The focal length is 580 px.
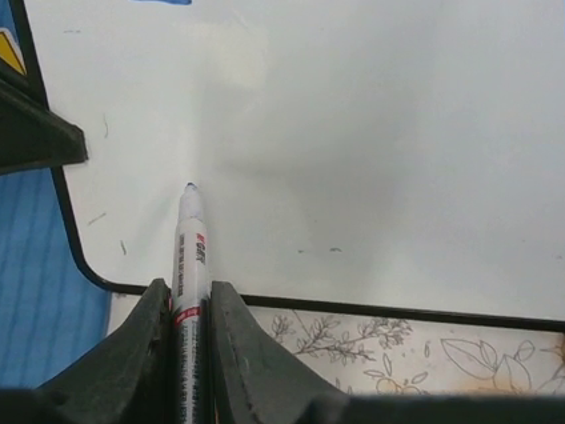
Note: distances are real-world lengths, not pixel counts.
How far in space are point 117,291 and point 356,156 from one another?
0.432ft

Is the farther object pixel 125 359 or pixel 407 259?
pixel 407 259

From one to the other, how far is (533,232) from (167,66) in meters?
0.14

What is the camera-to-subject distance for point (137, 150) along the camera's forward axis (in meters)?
0.23

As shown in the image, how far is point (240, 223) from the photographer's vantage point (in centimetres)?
23.6

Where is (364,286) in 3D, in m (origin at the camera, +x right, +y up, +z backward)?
(0.033, -0.031, -0.245)

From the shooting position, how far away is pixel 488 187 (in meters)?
0.21

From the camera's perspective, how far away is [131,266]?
10.24 inches

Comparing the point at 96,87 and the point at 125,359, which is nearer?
the point at 125,359

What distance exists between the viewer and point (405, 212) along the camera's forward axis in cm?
22.3

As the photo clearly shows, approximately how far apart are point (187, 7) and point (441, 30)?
0.08m

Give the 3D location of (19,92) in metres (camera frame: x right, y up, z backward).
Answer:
(-0.104, 0.048, -0.216)

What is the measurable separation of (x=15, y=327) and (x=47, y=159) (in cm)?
9.3

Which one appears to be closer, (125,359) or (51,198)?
(125,359)

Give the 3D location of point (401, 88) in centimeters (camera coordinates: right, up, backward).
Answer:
(3.9, 4.1, -20.1)

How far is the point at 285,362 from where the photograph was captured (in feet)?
0.31

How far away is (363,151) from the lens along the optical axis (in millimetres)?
214

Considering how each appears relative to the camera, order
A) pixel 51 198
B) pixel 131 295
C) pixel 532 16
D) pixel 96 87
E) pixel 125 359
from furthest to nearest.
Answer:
pixel 51 198, pixel 131 295, pixel 96 87, pixel 532 16, pixel 125 359

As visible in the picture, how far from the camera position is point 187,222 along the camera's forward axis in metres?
0.18

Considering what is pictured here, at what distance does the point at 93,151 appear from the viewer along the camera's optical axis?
0.23 meters

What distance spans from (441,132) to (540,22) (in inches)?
1.69

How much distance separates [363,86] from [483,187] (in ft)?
0.18

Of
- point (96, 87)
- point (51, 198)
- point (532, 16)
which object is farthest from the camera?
point (51, 198)
